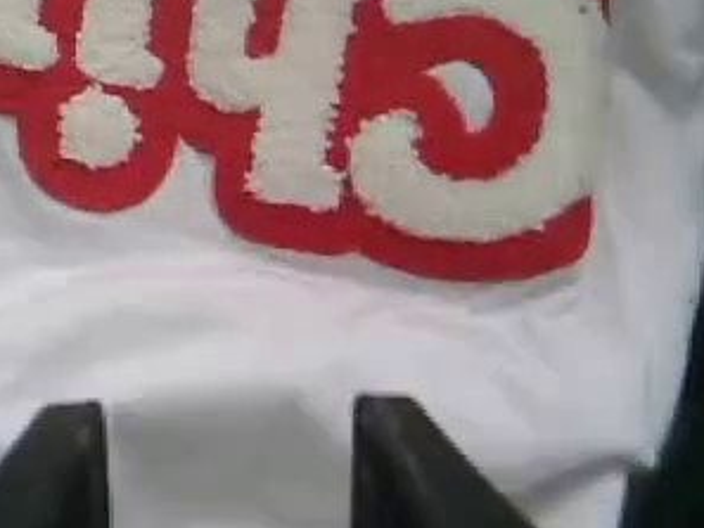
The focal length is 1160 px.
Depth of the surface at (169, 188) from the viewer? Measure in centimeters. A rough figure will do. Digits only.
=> 27
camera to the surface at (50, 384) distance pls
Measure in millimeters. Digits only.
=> 242
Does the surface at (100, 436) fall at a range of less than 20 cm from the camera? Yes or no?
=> Yes
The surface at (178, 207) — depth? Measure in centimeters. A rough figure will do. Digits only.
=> 27
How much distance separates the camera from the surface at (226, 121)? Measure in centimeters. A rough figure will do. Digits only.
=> 27
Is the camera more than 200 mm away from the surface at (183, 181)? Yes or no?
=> Yes
